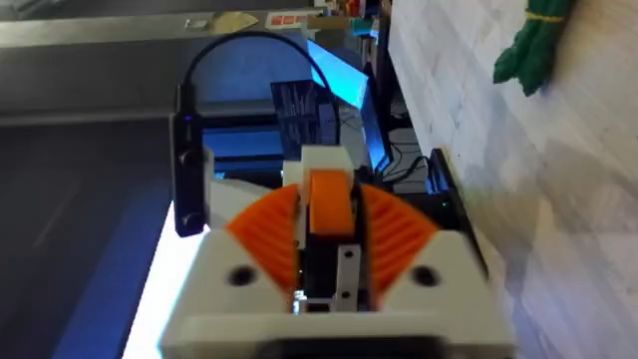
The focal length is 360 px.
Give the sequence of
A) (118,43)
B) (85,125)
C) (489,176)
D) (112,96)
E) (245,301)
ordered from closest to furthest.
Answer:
(245,301) → (489,176) → (118,43) → (112,96) → (85,125)

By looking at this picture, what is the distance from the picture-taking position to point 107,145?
302.7cm

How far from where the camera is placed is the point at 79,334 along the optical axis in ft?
7.136

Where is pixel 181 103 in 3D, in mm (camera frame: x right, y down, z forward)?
(-125, -63, 323)

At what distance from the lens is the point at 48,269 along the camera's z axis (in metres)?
2.394

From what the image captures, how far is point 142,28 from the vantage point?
2.575 m

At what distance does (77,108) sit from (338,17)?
6.740ft

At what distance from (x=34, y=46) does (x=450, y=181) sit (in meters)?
3.009

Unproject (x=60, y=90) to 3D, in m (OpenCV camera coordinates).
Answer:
(-1.908, -0.608, 2.642)

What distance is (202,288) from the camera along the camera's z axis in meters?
0.113

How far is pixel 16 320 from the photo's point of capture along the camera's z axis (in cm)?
218.6

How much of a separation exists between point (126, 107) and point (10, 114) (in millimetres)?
872

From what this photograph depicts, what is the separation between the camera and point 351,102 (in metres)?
1.200

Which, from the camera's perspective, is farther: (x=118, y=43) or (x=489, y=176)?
(x=118, y=43)

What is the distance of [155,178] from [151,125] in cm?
46.2

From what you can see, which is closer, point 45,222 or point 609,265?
point 609,265

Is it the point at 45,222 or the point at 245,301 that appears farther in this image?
the point at 45,222

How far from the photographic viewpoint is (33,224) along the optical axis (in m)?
2.570

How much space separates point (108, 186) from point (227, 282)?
316.6 centimetres

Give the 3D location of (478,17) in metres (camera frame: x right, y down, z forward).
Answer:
(0.152, -0.153, 0.356)

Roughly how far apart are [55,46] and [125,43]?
46.4cm

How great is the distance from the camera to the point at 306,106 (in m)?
1.947

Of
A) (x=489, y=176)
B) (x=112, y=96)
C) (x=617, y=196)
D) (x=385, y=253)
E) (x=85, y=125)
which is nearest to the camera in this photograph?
(x=385, y=253)
